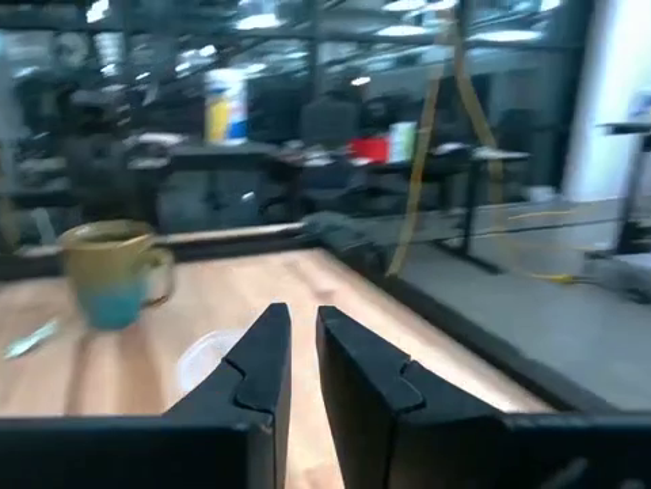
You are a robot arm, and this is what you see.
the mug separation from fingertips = 421 mm.
